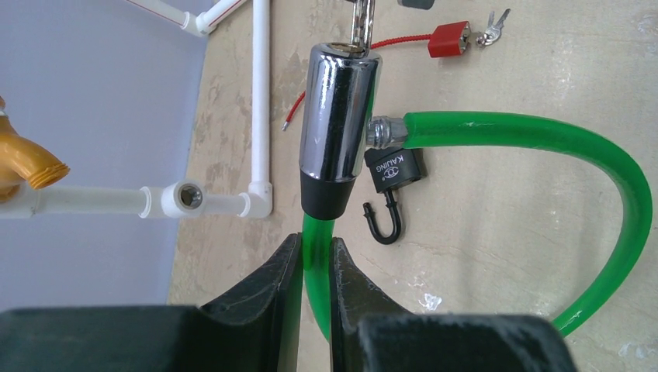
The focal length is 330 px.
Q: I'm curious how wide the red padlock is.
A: 37mm.
